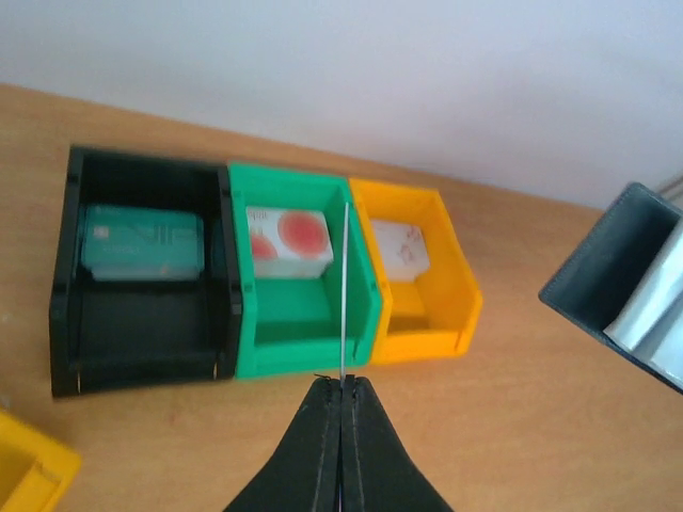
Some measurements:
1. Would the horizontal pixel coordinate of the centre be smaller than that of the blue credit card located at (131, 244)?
no
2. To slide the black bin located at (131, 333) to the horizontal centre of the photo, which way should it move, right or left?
right
